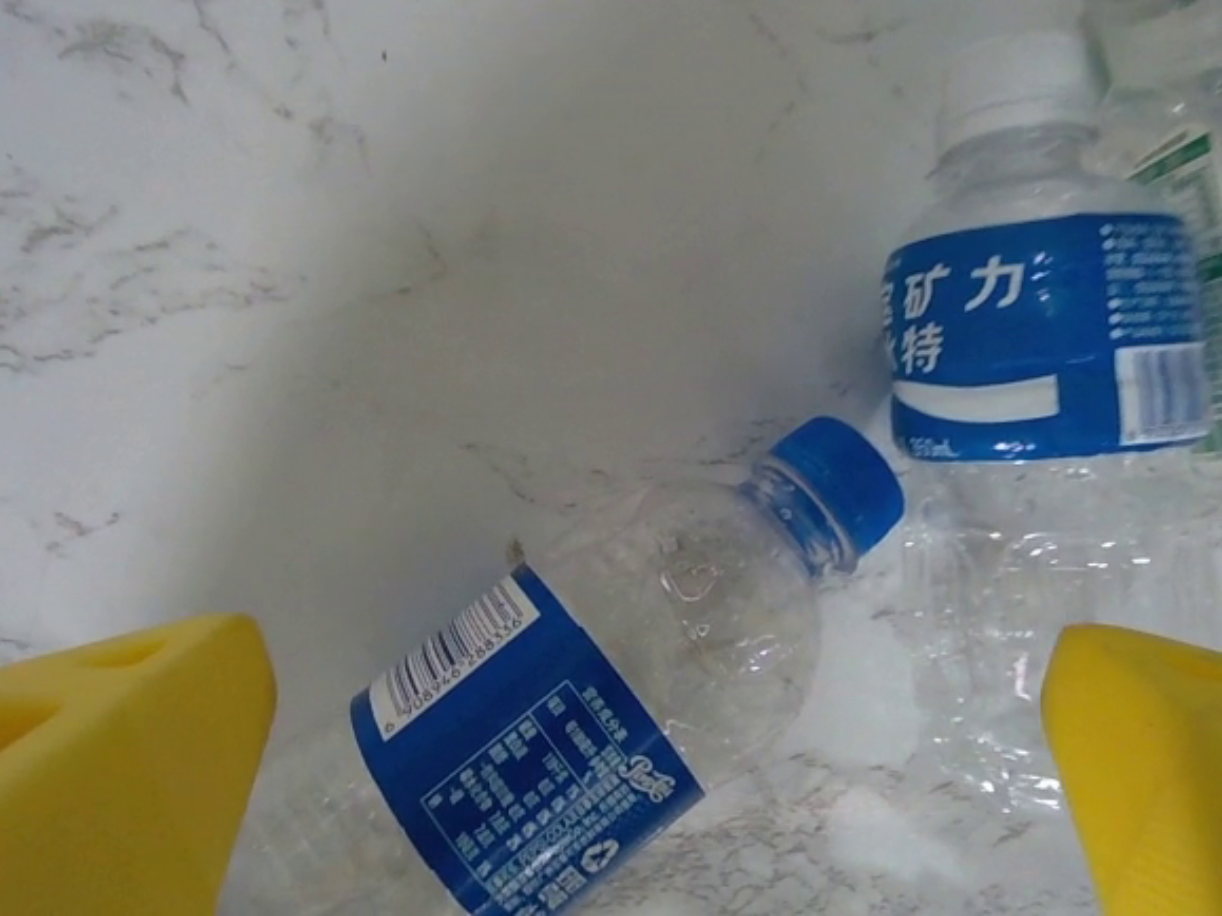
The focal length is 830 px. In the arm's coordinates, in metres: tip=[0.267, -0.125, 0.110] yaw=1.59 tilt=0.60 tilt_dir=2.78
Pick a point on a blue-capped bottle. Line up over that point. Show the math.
Blue-capped bottle: pixel (625, 672)
Going straight down, the gripper lands at: (585, 583)
Offset right in the picture ~ 0.006 m
Offset up in the picture ~ -0.014 m
Picture right, in the arm's axes = (cos(yaw), sin(yaw)) = (cos(1.59), sin(1.59)) = (-0.019, 1.000)
Picture up, in the arm's axes = (-sin(yaw), cos(yaw)) = (-1.000, -0.019)
Move = offset right * picture right + offset up * picture up = 0.006 * (-0.019, 1.000) + (-0.014) * (-1.000, -0.019) = (0.014, 0.006) m
Target = tip + move = (0.267, -0.125) + (0.014, 0.006) = (0.281, -0.119) m
Distance to move = sqrt(0.014**2 + 0.006**2) = 0.015 m
Lined up before moving (within 0.02 m)? 0.015 < 0.02, so yes
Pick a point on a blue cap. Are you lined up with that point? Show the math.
Blue cap: pixel (832, 461)
Going straight down, the gripper lands at: (585, 583)
Offset right in the picture ~ 0.053 m
Offset up in the picture ~ 0.022 m
Picture right, in the arm's axes = (cos(yaw), sin(yaw)) = (cos(1.59), sin(1.59)) = (-0.019, 1.000)
Picture up, in the arm's axes = (-sin(yaw), cos(yaw)) = (-1.000, -0.019)
Move = offset right * picture right + offset up * picture up = 0.053 * (-0.019, 1.000) + 0.022 * (-1.000, -0.019) = (-0.023, 0.053) m
Target = tip + move = (0.267, -0.125) + (-0.023, 0.053) = (0.244, -0.072) m
Distance to move = sqrt((-0.023)**2 + 0.053**2) = 0.058 m
Lined up (within 0.02 m)? 0.058 >= 0.02, so no
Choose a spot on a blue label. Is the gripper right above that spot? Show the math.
Blue label: pixel (518, 762)
Going straight down, the gripper lands at: (585, 583)
Offset right in the picture ~ -0.013 m
Offset up in the picture ~ -0.027 m
Picture right, in the arm's axes = (cos(yaw), sin(yaw)) = (cos(1.59), sin(1.59)) = (-0.019, 1.000)
Picture up, in the arm's axes = (-sin(yaw), cos(yaw)) = (-1.000, -0.019)
Move = offset right * picture right + offset up * picture up = -0.013 * (-0.019, 1.000) + (-0.027) * (-1.000, -0.019) = (0.027, -0.012) m
Target = tip + move = (0.267, -0.125) + (0.027, -0.012) = (0.294, -0.137) m
Distance to move = sqrt(0.027**2 + (-0.012)**2) = 0.030 m
Lined up (within 0.02 m)? 0.030 >= 0.02, so no
